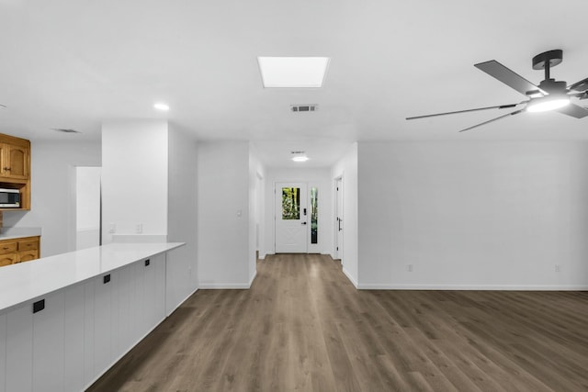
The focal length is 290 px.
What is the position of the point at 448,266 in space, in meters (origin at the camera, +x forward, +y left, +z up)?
(4.80, -2.52, -1.15)

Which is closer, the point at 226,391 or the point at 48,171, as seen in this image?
the point at 226,391

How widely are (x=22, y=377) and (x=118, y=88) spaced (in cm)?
218

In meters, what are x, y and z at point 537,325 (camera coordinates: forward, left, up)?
(3.39, -2.79, -1.49)

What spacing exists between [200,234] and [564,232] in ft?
19.3

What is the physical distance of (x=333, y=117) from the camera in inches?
135

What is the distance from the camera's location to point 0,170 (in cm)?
426

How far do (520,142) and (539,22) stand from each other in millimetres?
3934

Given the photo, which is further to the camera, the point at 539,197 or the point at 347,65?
the point at 539,197

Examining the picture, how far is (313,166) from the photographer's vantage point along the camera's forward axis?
7.82 m

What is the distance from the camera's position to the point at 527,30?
1.72m

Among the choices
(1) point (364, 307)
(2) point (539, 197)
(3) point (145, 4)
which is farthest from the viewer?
(2) point (539, 197)

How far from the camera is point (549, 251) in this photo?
478cm

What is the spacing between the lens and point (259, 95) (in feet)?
9.06

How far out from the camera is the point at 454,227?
15.8ft

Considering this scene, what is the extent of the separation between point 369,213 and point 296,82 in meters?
2.83

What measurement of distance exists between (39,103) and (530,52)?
4271 mm

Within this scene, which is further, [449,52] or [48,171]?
[48,171]

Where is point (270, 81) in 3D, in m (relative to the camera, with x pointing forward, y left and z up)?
(2.64, 0.21, 1.03)

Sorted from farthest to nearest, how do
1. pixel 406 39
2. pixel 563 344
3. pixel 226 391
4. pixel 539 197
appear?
1. pixel 539 197
2. pixel 563 344
3. pixel 226 391
4. pixel 406 39

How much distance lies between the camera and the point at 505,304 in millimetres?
4105

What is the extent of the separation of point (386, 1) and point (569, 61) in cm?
158

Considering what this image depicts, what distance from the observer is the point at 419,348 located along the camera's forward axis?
282cm
